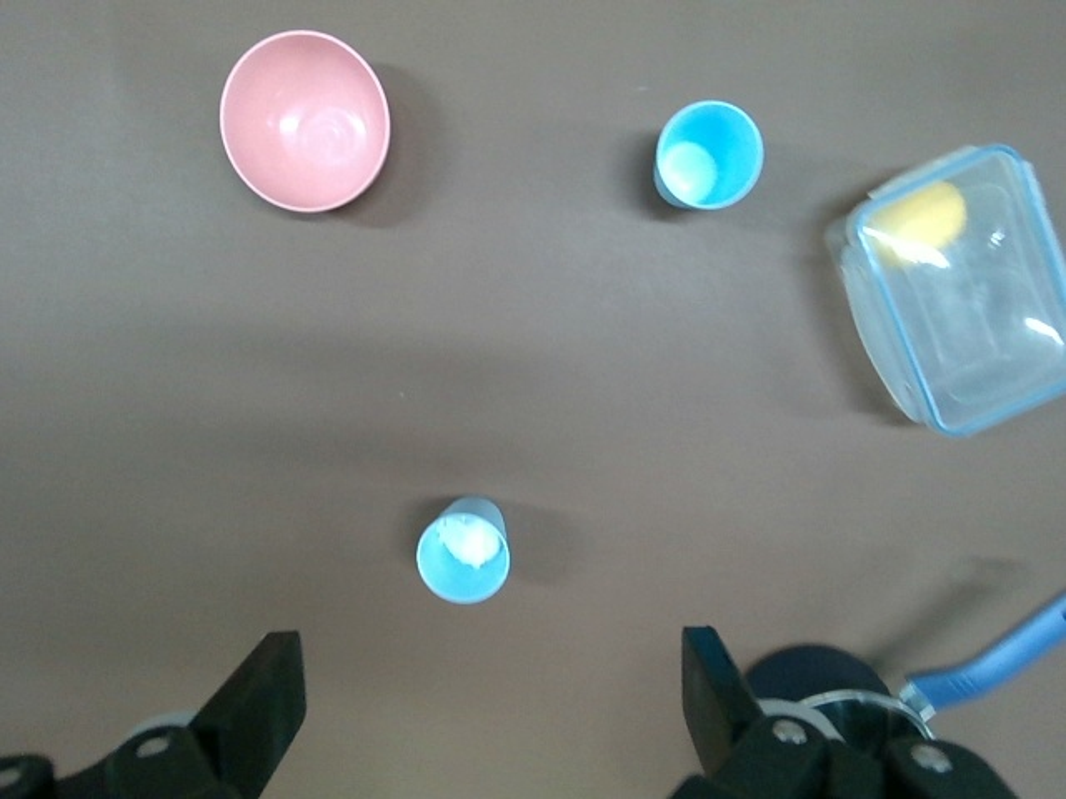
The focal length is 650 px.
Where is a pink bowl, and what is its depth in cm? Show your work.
Position in the image: (305, 109)
Endpoints: (220, 121), (388, 121)
Size in pixels = 388 − 220 = 168 px
Real size ≈ 13.3 cm
Depth = focal length × real size / size in pixels = 650 × 13.3 / 168 = 51.5 cm
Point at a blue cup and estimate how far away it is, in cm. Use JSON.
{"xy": [708, 153], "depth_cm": 53.6}
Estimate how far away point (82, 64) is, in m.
0.55
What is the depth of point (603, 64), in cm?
53.6
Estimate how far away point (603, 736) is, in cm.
64.4
